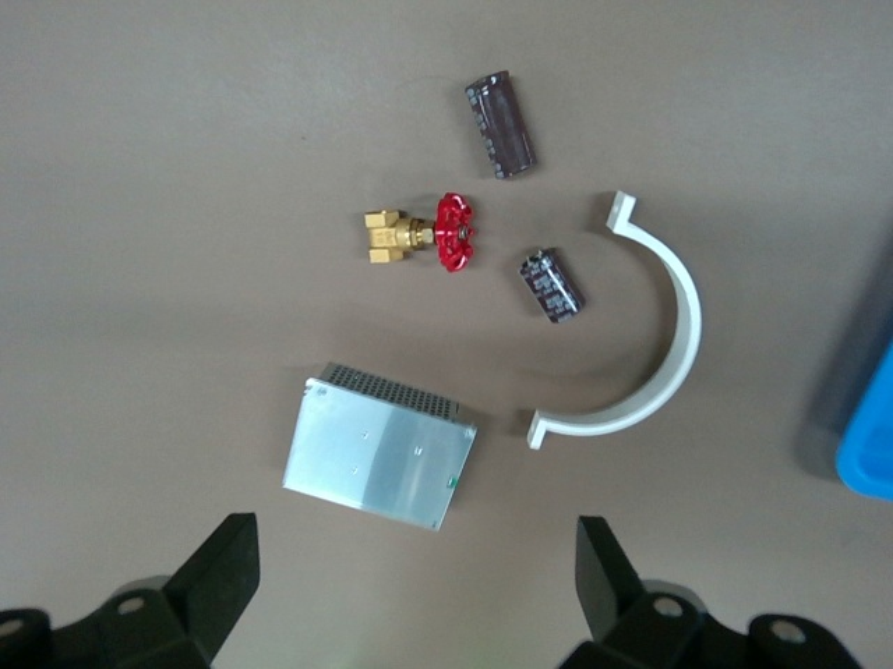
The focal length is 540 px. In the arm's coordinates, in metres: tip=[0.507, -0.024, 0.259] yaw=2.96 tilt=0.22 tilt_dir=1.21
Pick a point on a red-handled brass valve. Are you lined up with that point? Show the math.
Red-handled brass valve: at (395, 233)
Where the gripper would land: (450, 318)
Gap right in the image ~ -0.036 m
Gap up in the image ~ 0.068 m
Image right, in the arm's axes = (cos(yaw), sin(yaw)) = (cos(2.96), sin(2.96)) = (-0.984, 0.181)
Image up, in the arm's axes = (-sin(yaw), cos(yaw)) = (-0.181, -0.984)
Move = gap right * image right + gap up * image up = -0.036 * (-0.984, 0.181) + 0.068 * (-0.181, -0.984) = (0.023, -0.073) m
Target = tip + move = (0.507, -0.024) + (0.023, -0.073) = (0.530, -0.097) m
Distance to move = sqrt(0.023**2 + (-0.073)**2) = 0.077 m
Lined up (within 0.02 m)? 0.077 >= 0.02, so no
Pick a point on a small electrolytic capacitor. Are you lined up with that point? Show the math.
Small electrolytic capacitor: at (544, 275)
Where the gripper would land: (450, 318)
Gap right in the image ~ 0.067 m
Gap up in the image ~ 0.038 m
Image right, in the arm's axes = (cos(yaw), sin(yaw)) = (cos(2.96), sin(2.96)) = (-0.984, 0.181)
Image up, in the arm's axes = (-sin(yaw), cos(yaw)) = (-0.181, -0.984)
Move = gap right * image right + gap up * image up = 0.067 * (-0.984, 0.181) + 0.038 * (-0.181, -0.984) = (-0.073, -0.025) m
Target = tip + move = (0.507, -0.024) + (-0.073, -0.025) = (0.434, -0.049) m
Distance to move = sqrt((-0.073)**2 + (-0.025)**2) = 0.077 m
Lined up (within 0.02 m)? 0.077 >= 0.02, so no
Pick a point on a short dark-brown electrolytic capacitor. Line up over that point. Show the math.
Short dark-brown electrolytic capacitor: at (491, 94)
Where the gripper would land: (450, 318)
Gap right in the image ~ 0.030 m
Gap up in the image ~ 0.154 m
Image right, in the arm's axes = (cos(yaw), sin(yaw)) = (cos(2.96), sin(2.96)) = (-0.984, 0.181)
Image up, in the arm's axes = (-sin(yaw), cos(yaw)) = (-0.181, -0.984)
Move = gap right * image right + gap up * image up = 0.030 * (-0.984, 0.181) + 0.154 * (-0.181, -0.984) = (-0.057, -0.146) m
Target = tip + move = (0.507, -0.024) + (-0.057, -0.146) = (0.450, -0.170) m
Distance to move = sqrt((-0.057)**2 + (-0.146)**2) = 0.157 m
Lined up before moving (within 0.02 m)? 0.157 >= 0.02, so no
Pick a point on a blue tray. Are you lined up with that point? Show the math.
Blue tray: at (867, 446)
Where the gripper would land: (450, 318)
Gap right in the image ~ 0.333 m
Gap up in the image ~ -0.108 m
Image right, in the arm's axes = (cos(yaw), sin(yaw)) = (cos(2.96), sin(2.96)) = (-0.984, 0.181)
Image up, in the arm's axes = (-sin(yaw), cos(yaw)) = (-0.181, -0.984)
Move = gap right * image right + gap up * image up = 0.333 * (-0.984, 0.181) + (-0.108) * (-0.181, -0.984) = (-0.308, 0.167) m
Target = tip + move = (0.507, -0.024) + (-0.308, 0.167) = (0.199, 0.143) m
Distance to move = sqrt((-0.308)**2 + 0.167**2) = 0.350 m
Lined up (within 0.02 m)? 0.350 >= 0.02, so no
